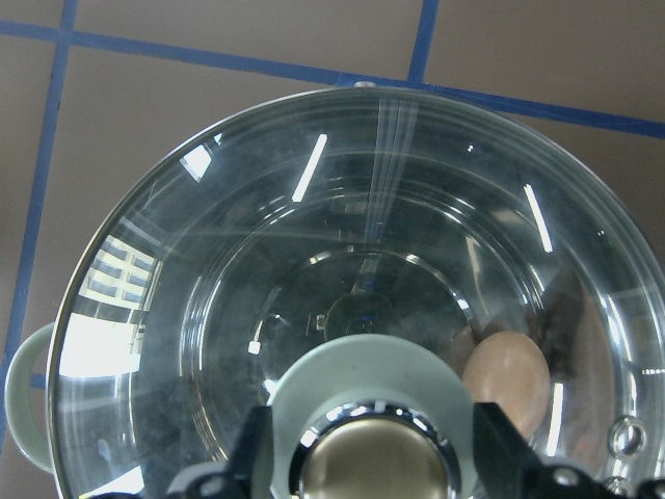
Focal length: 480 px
Between the spot at pixel (374, 406) and the spot at pixel (533, 70), which is nearer the lens? The spot at pixel (374, 406)
How much extra distance from the camera does the spot at pixel (208, 66) have compared with the spot at pixel (87, 294)? 143 millimeters
What's the depth to the spot at pixel (285, 381)? 151 millimeters
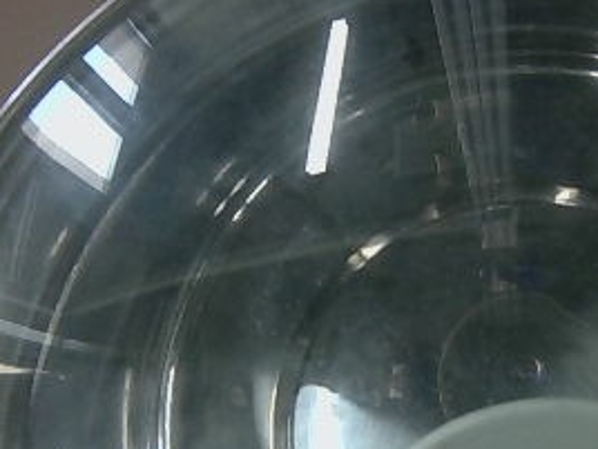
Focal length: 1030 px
Between the spot at pixel (228, 398) and the spot at pixel (139, 74), which is nearer the lens? The spot at pixel (139, 74)
How much extra distance from the camera does the spot at pixel (563, 266) have compared with the spot at pixel (52, 157)? 67 millimeters
What's the depth to the spot at pixel (552, 360)? 267 millimeters
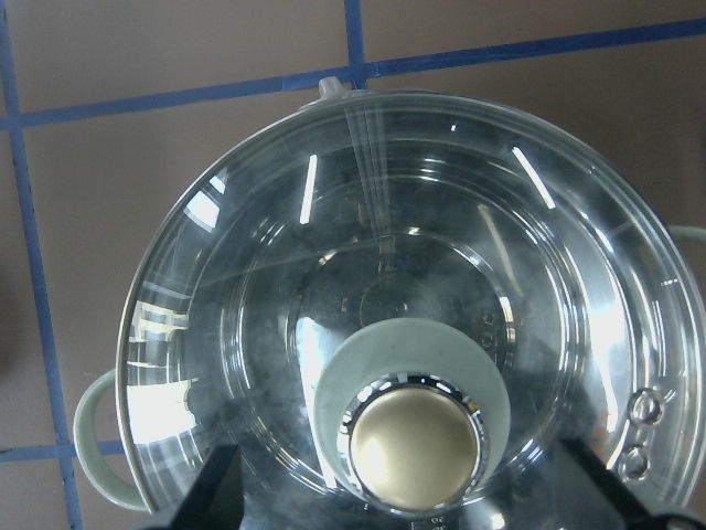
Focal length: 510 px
Between the spot at pixel (670, 105) and the spot at pixel (434, 409), which is nearer the lens? The spot at pixel (434, 409)
How much extra distance from the camera does the spot at pixel (108, 210) have compared with the spot at pixel (602, 276)? 147 millimeters
What's the depth to the spot at pixel (85, 325)? 360 millimeters
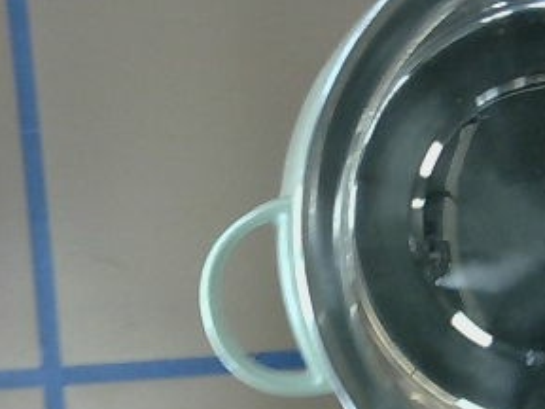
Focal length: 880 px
How much extra distance from the camera does the spot at pixel (479, 203) have compared with the spot at pixel (341, 286)? 91 millimeters
What's the depth to the spot at pixel (137, 283)? 436 millimeters
